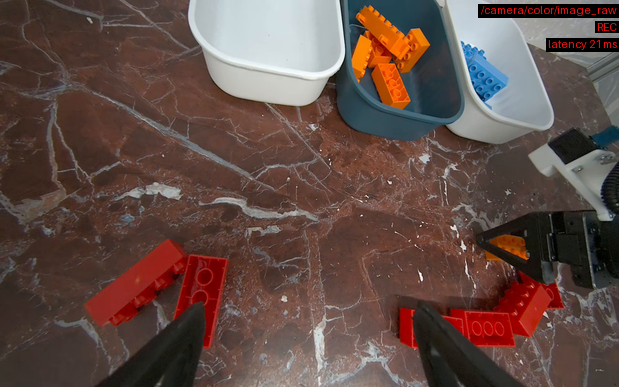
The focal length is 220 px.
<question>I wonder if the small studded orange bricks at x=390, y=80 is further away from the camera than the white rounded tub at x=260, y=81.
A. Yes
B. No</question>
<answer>A</answer>
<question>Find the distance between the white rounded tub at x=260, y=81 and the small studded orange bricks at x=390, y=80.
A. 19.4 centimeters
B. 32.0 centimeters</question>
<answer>A</answer>
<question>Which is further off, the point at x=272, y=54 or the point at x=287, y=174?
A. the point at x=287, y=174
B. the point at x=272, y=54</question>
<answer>B</answer>
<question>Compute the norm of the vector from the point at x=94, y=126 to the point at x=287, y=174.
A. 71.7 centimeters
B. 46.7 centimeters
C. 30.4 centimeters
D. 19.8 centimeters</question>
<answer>D</answer>
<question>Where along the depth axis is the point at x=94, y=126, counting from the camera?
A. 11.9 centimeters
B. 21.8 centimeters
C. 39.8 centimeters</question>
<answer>B</answer>
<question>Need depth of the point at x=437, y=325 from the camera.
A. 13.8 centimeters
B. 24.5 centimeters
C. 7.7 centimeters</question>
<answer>C</answer>
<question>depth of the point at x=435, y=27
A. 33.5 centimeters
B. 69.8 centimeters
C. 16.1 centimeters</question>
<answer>A</answer>
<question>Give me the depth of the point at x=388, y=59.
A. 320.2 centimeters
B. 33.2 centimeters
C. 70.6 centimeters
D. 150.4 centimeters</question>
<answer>B</answer>
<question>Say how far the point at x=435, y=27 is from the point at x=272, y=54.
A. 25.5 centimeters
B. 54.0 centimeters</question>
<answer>A</answer>
